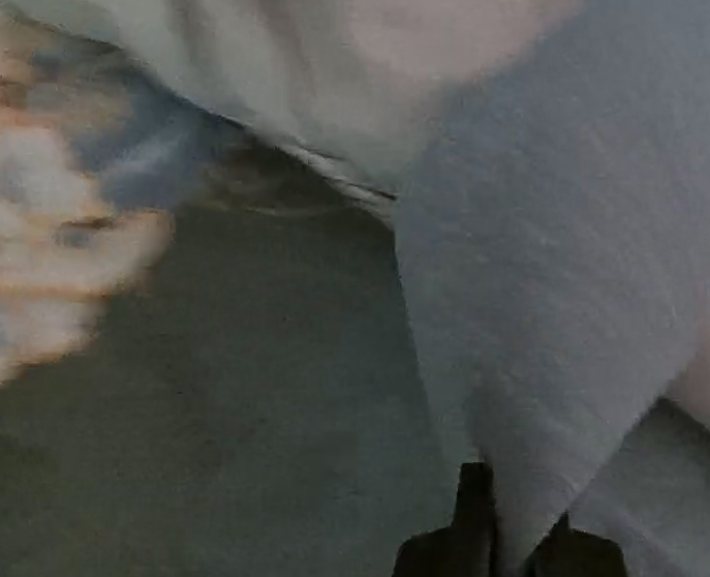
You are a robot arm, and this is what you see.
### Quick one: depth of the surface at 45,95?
0.211 m

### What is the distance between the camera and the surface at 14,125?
0.203 m

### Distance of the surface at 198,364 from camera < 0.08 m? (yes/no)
no

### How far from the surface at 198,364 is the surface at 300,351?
0.030 m

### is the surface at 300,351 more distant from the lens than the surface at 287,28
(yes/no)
yes

